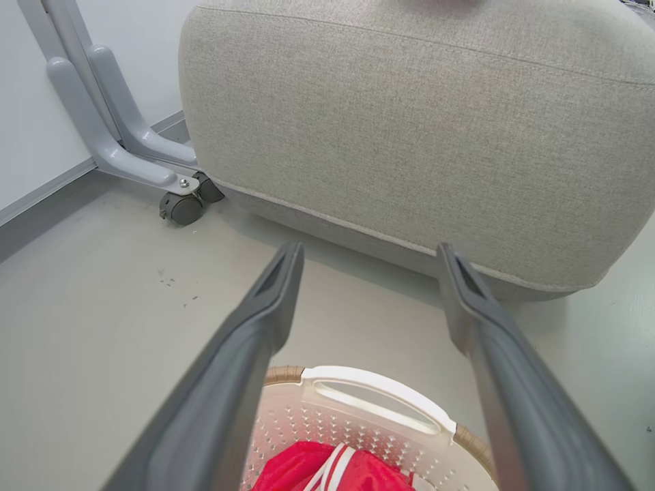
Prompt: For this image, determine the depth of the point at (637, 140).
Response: The point at (637, 140) sits about 237 millimeters away.

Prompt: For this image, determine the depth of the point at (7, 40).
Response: The point at (7, 40) sits about 438 millimeters away.

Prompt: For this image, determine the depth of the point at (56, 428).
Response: The point at (56, 428) sits about 371 millimeters away.

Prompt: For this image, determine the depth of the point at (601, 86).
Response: The point at (601, 86) sits about 234 millimeters away.

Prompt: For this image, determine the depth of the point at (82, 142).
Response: The point at (82, 142) sits about 570 millimeters away.

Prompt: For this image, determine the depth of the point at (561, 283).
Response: The point at (561, 283) sits about 334 millimeters away.

